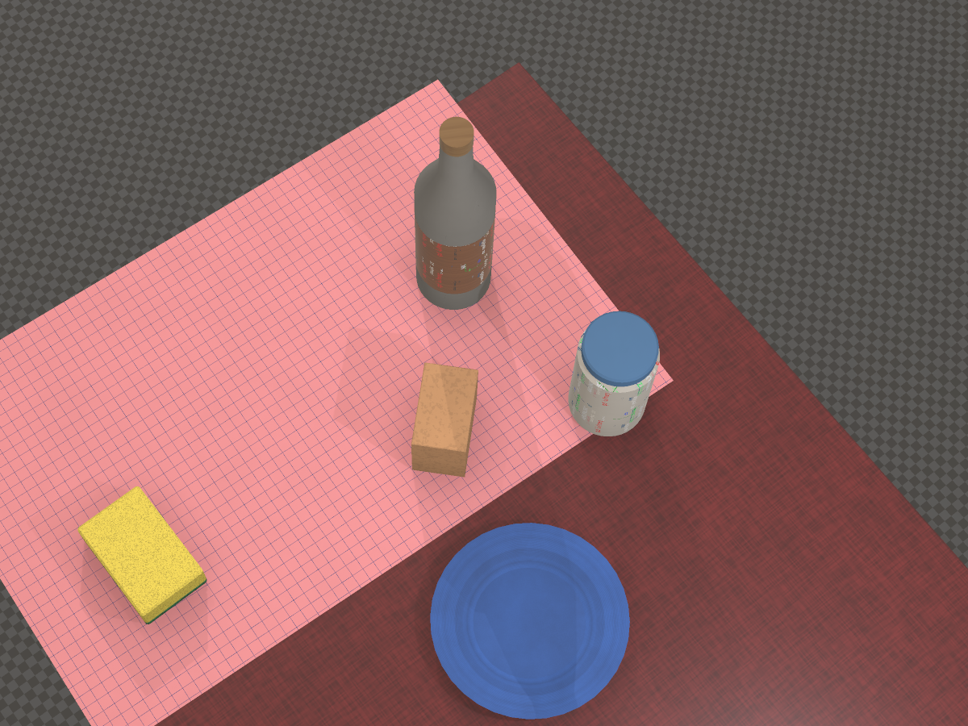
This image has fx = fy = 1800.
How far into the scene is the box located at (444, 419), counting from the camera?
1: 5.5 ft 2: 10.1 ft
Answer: 1
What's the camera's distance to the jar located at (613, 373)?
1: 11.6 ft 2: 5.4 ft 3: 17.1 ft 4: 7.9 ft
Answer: 2
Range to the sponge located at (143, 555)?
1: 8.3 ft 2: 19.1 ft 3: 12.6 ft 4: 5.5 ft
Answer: 4
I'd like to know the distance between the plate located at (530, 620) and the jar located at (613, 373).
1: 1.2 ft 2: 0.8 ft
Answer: 2
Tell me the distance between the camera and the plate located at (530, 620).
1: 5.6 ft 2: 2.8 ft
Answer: 1
